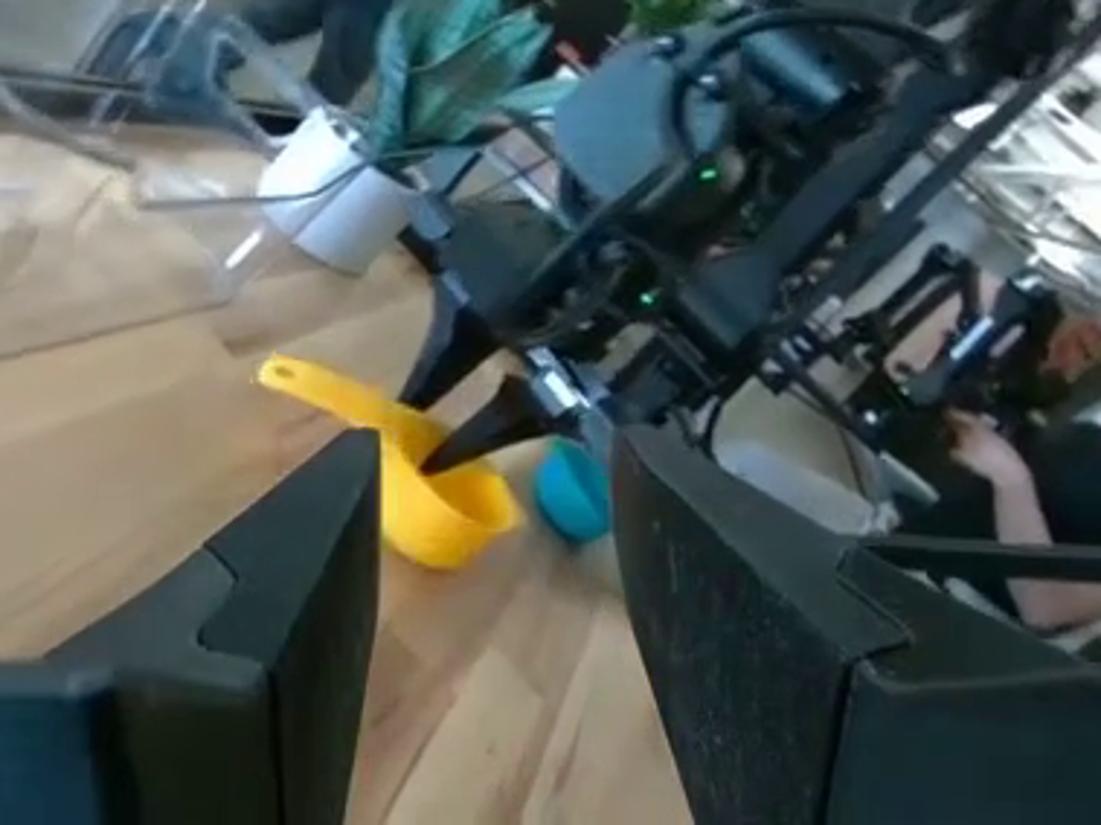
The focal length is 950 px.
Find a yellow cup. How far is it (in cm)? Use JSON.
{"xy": [437, 544], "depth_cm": 42.8}
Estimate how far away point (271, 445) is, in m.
0.428
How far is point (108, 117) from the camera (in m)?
0.570
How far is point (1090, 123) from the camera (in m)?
3.557
